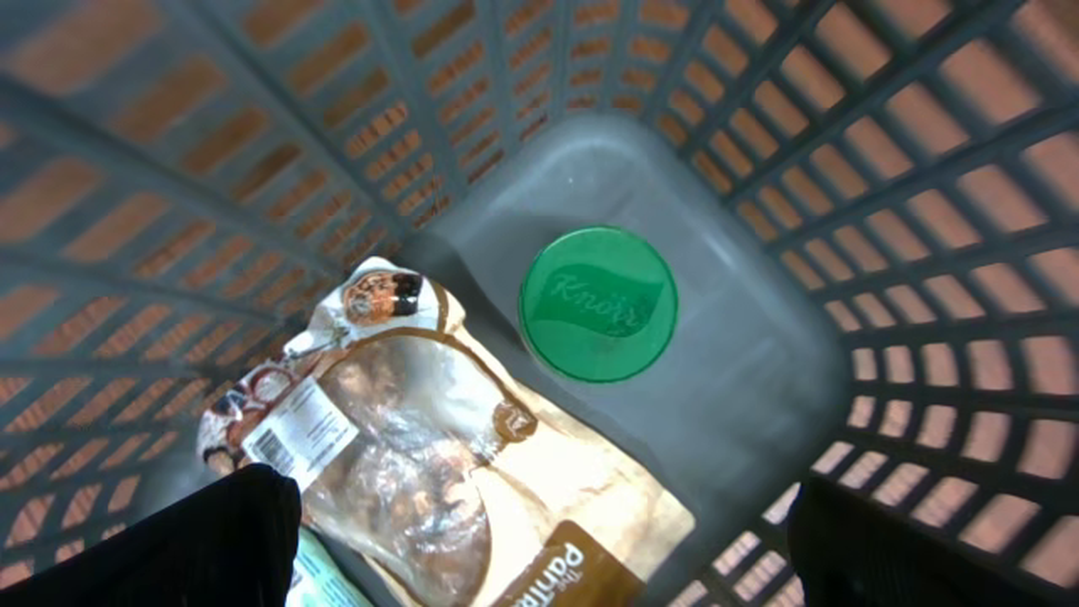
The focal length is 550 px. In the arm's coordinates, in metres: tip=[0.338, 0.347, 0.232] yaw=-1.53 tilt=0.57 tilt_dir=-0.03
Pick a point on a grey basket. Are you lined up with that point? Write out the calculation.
Grey basket: at (253, 142)
Where the gripper would land: (521, 411)
Offset right in the picture ≈ -0.080 m
Offset up in the picture ≈ 0.085 m
Picture right, in the arm's axes = (cos(yaw), sin(yaw)) = (cos(-1.53), sin(-1.53)) = (0.041, -0.999)
Picture up, in the arm's axes = (-sin(yaw), cos(yaw)) = (0.999, 0.041)
Move = offset right × picture right + offset up × picture up = -0.080 × (0.041, -0.999) + 0.085 × (0.999, 0.041) = (0.082, 0.083) m
Goal = tip + move = (0.338, 0.347) + (0.082, 0.083) = (0.420, 0.430) m
Distance to move = √(0.082² + 0.083²) = 0.117 m
Lined up (within 0.02 m)? 0.117 ≥ 0.02, so no
